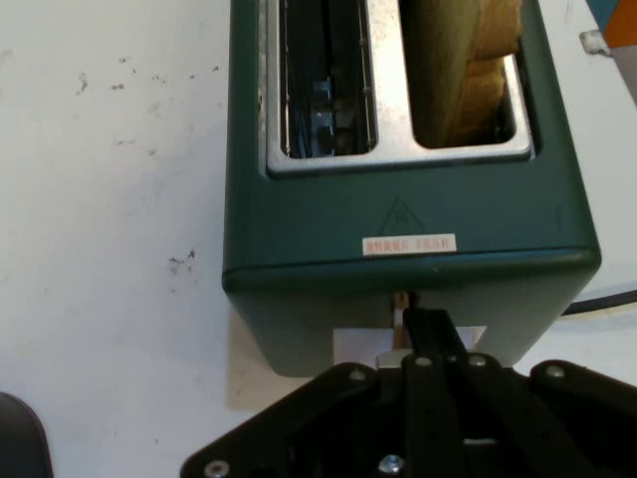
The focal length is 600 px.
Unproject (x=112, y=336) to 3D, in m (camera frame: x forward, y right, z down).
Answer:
(0.359, -0.122, 0.058)

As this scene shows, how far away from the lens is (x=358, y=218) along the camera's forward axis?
0.202m

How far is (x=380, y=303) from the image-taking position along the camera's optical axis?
0.209m

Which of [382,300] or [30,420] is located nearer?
[382,300]

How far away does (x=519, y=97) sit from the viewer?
0.703 ft

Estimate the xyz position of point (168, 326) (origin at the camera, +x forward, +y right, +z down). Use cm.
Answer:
(35.8, -8.9, 5.2)

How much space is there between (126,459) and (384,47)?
0.252 meters

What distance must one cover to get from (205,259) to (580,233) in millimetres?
238

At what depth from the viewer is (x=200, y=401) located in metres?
0.338

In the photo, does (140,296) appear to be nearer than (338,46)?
No

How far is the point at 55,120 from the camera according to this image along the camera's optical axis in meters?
0.429

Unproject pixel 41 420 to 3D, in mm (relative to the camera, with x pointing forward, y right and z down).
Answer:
(341, -156, 103)

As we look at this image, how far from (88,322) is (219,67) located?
200 millimetres

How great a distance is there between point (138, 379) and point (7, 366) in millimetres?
80

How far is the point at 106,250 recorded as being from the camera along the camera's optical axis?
1.257ft

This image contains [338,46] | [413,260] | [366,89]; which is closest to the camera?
[413,260]

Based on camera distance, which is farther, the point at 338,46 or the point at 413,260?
the point at 338,46

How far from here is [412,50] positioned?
279mm

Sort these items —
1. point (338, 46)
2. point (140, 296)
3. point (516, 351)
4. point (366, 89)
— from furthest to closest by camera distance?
point (140, 296)
point (338, 46)
point (516, 351)
point (366, 89)

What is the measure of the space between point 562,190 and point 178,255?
9.68 inches

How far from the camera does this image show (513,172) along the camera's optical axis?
203mm

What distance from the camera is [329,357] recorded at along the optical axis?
0.930 ft

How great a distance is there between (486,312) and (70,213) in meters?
0.286
